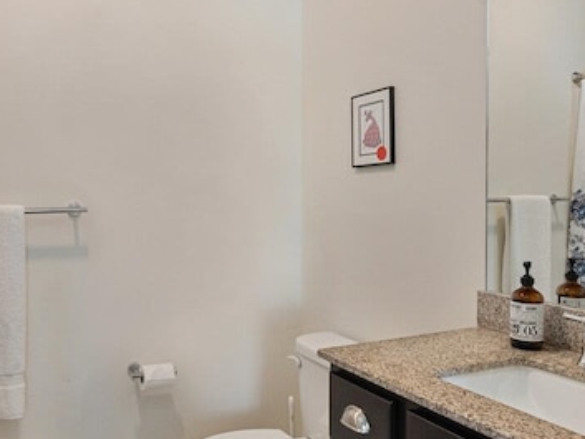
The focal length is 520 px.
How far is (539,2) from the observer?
4.73ft

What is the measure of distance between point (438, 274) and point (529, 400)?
1.65 feet

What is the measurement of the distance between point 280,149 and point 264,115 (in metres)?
0.17

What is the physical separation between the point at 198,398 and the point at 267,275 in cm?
58

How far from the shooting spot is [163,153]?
2.00m

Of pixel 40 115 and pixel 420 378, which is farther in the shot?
pixel 40 115

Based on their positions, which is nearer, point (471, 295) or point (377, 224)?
point (471, 295)

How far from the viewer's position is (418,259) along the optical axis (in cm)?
177

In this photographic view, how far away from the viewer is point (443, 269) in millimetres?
1684

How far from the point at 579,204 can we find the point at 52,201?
1.60 metres

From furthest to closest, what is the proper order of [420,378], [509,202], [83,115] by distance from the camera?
1. [83,115]
2. [509,202]
3. [420,378]

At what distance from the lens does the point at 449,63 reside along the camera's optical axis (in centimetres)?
164

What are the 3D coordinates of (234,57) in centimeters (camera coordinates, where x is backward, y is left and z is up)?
(-213, 25, 67)

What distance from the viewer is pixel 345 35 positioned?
2037mm

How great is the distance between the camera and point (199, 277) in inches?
82.8

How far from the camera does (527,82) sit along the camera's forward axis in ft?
4.81

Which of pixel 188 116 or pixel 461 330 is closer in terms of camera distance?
pixel 461 330

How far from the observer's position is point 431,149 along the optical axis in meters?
1.71

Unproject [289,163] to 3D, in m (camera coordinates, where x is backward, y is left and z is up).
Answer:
(-2.30, 0.02, 0.25)

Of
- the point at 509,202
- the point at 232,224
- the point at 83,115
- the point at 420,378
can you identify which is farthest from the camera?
the point at 232,224

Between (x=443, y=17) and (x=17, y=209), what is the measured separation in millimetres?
1498

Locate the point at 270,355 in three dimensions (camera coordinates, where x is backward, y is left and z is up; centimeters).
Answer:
(-230, 10, -59)

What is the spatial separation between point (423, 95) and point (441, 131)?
5.7 inches
